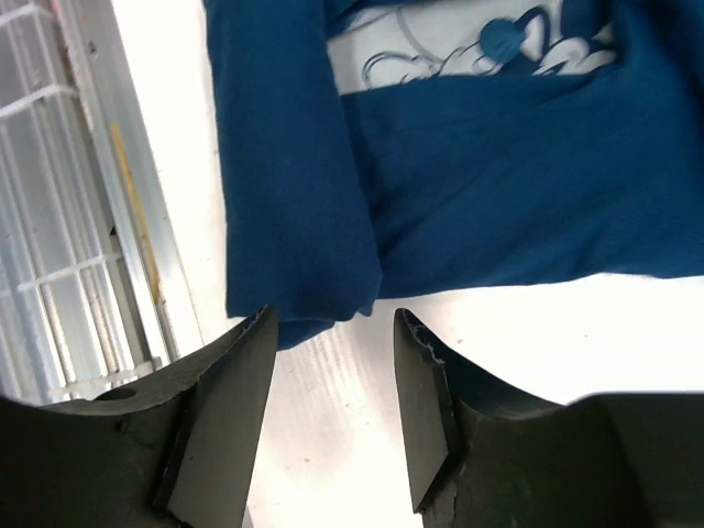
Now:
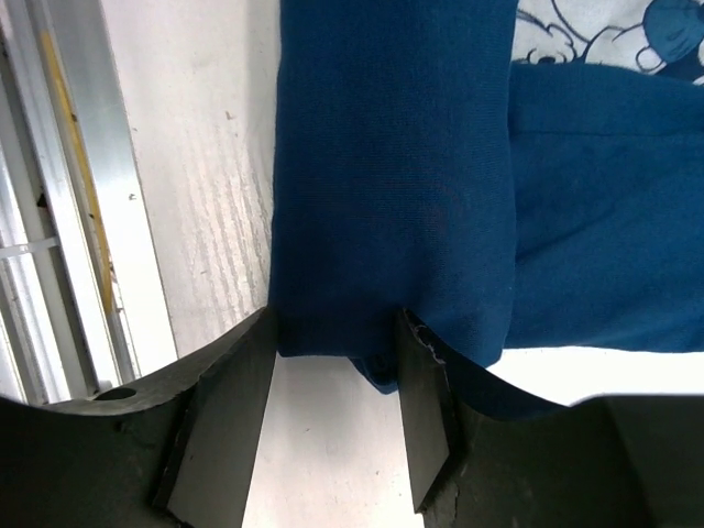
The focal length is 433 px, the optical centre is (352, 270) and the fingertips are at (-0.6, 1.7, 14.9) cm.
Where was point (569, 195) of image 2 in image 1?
[448, 169]
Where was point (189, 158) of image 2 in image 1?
[194, 185]
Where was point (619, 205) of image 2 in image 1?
[485, 169]
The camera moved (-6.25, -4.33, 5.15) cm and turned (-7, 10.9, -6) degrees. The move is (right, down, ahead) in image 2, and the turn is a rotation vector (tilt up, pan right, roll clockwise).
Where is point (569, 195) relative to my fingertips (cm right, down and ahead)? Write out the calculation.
In image 1: (448, 169)
Lens distortion: small
Corrected for the turn = (448, 169) rotated by (7, -10.9, 6) degrees = (379, 121)
Parallax in x = 379 - 569 = -190 px
Pixels from centre = 379 - 352 = 27 px
Depth = (focal length * move right - pixels from centre * move ahead) / parallax = (433 * (-6.25) - 27 * 5.15) / (-190) = (-2706.25 - 139.05) / (-190) = -2845.3 / (-190) = 15.0 cm
Right of the camera = (x - centre x) * depth / focal length = (569 - 352) * 15.0 / 433 = 7.5 cm
Down from the camera = (y - centre y) * depth / focal length = (195 - 270) * 15.0 / 433 = -2.6 cm
From the fingertips = (right, down, depth) - fingertips = (7.5, -2.6, 15.0) - (-0.6, 1.7, 14.9) = (8.1, -4.3, 0.1) cm
Would closing now pinch that exact spot? no
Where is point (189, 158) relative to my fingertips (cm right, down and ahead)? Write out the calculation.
In image 1: (194, 185)
Lens distortion: small
Corrected for the turn = (194, 185) rotated by (7, -10.9, 6) degrees = (99, 94)
Parallax in x = 99 - 189 = -90 px
Pixels from centre = 99 - 352 = -253 px
Depth = (focal length * move right - pixels from centre * move ahead) / parallax = (433 * (-6.25) - (-253) * 5.15) / (-90) = (-2706.25 - (-1302.95)) / (-90) = -1403.3 / (-90) = 15.6 cm
Right of the camera = (x - centre x) * depth / focal length = (189 - 352) * 15.6 / 433 = -5.9 cm
Down from the camera = (y - centre y) * depth / focal length = (158 - 270) * 15.6 / 433 = -4.0 cm
From the fingertips = (right, down, depth) - fingertips = (-5.9, -4.0, 15.6) - (-0.6, 1.7, 14.9) = (-5.3, -5.7, 0.7) cm
Would closing now pinch that exact spot? no
